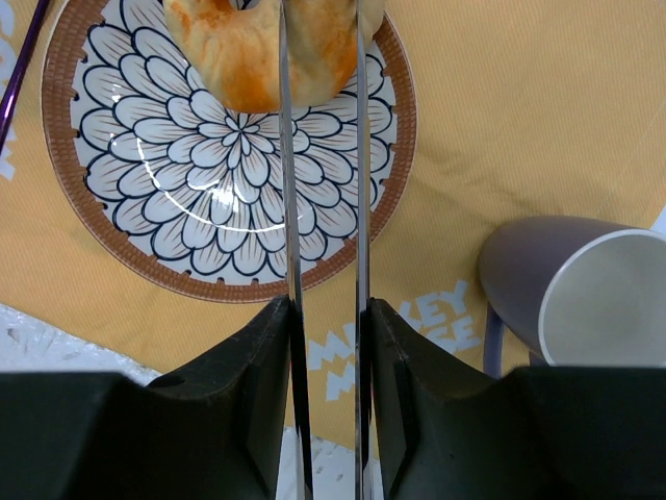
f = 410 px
> Farther one, the plate located at (114, 208) or the bread located at (250, 51)?
the plate
> Find the distance between the mat located at (500, 94) and the camera. Roughly is fine.
10 inches
> What distance is the surface at (332, 279) from the camera at? Roughly is fine.
11 inches
> Does the gap between the lens and the surface at (34, 281) exceed 20 inches? Write 1 for yes and 0 for no.
0
> Please report the distance between the lens and the surface at (592, 190). Roughly is fine.
11 inches
> Depth reading at the surface at (191, 326)? Roughly is fine.
11 inches
